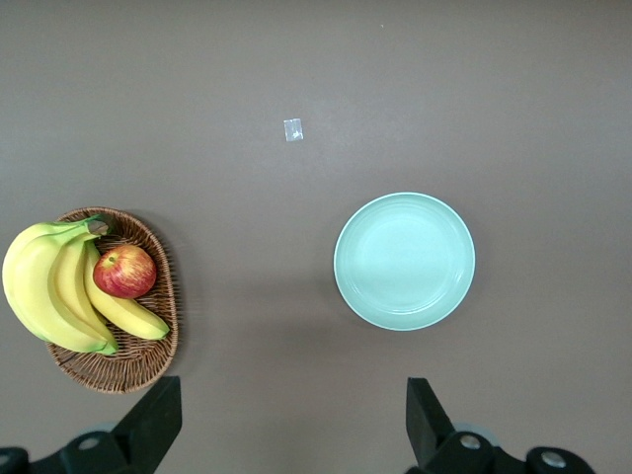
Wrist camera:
Operator: Would the gripper still be short of the pale mint plate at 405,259 after advancing 50 cm in the direction it points?
Robot: no
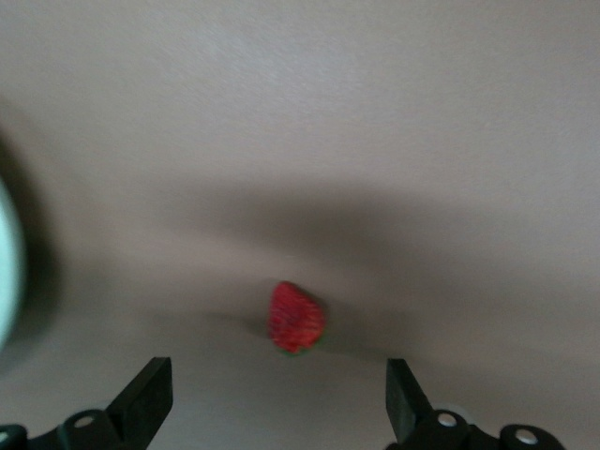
Operator: Would the gripper still be short of the pale mint plate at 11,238 after advancing 3 cm in the direction it points?
Robot: no
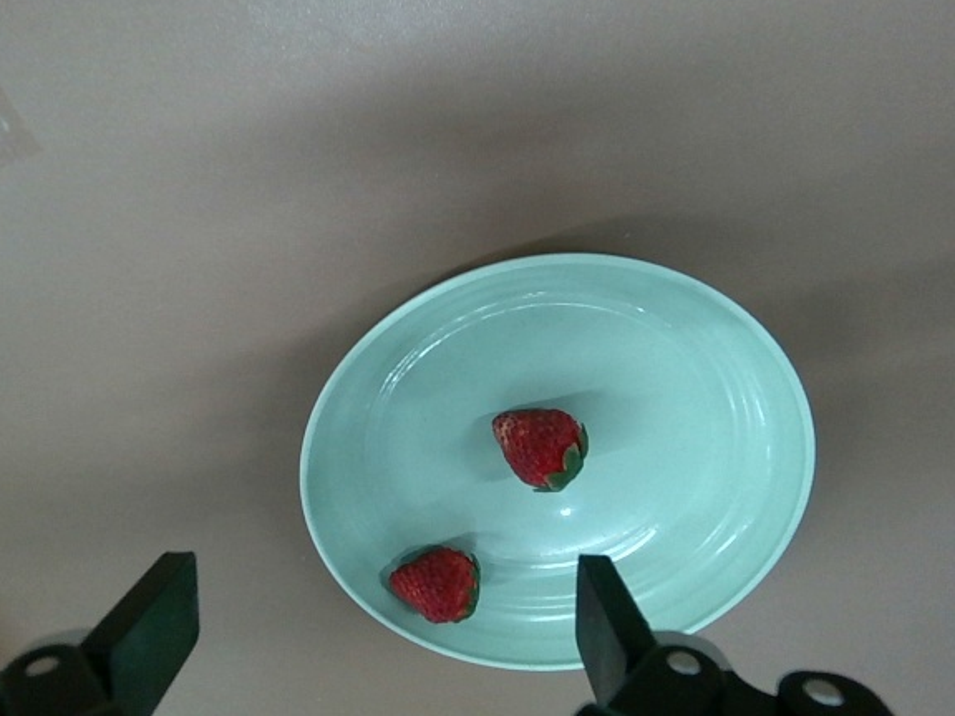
Operator: Would the gripper still be short of the strawberry at 544,441 after advancing 6 cm in the direction it points?
Robot: yes
